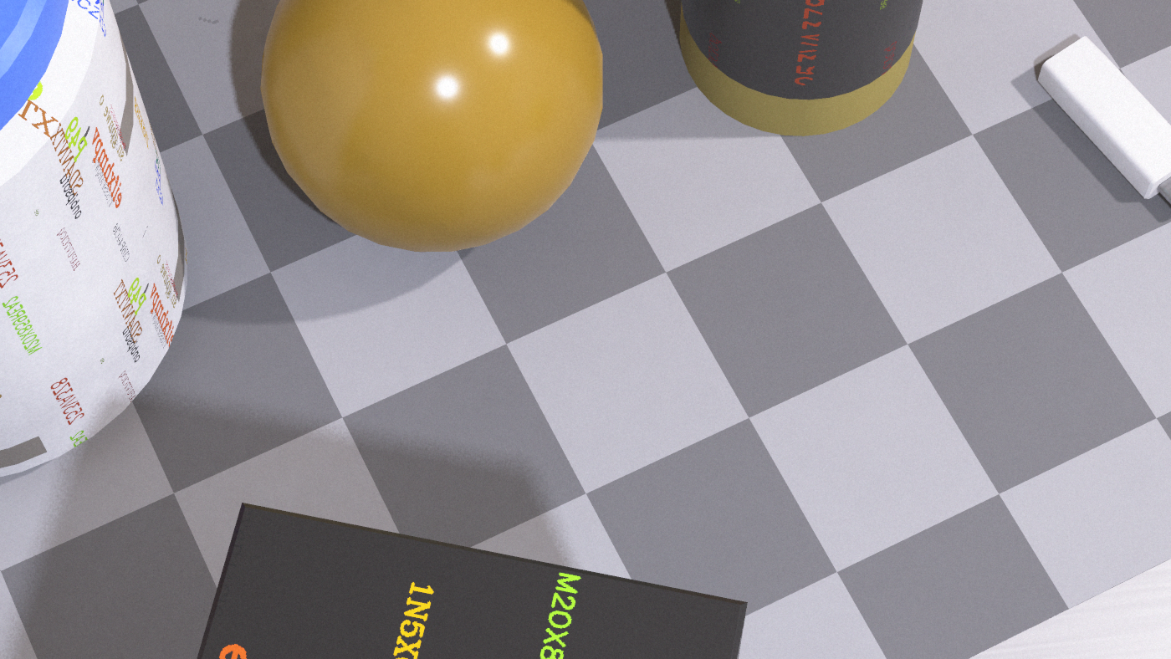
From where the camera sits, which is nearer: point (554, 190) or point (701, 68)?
point (554, 190)

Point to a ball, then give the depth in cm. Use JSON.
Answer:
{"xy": [432, 112], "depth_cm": 44.8}

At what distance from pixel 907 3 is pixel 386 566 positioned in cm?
20.9

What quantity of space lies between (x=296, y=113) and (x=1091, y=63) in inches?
6.61

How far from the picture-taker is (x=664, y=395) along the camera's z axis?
488 millimetres

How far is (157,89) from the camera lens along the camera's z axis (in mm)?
519

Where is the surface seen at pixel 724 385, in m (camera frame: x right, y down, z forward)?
(0.028, 0.011, 0.489)

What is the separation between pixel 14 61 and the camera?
0.38 m

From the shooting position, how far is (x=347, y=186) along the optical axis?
1.509 ft

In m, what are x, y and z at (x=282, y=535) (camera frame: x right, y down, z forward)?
(-0.040, 0.027, 0.321)

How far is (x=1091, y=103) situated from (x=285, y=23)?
16.7 cm

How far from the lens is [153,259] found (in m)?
0.46

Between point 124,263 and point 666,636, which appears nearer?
point 666,636

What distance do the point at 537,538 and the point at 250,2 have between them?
0.14m

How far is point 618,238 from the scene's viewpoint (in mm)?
503

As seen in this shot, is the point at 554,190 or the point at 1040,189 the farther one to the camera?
the point at 1040,189

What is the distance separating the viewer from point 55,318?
1.429 ft

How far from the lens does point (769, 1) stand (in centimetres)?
47.0
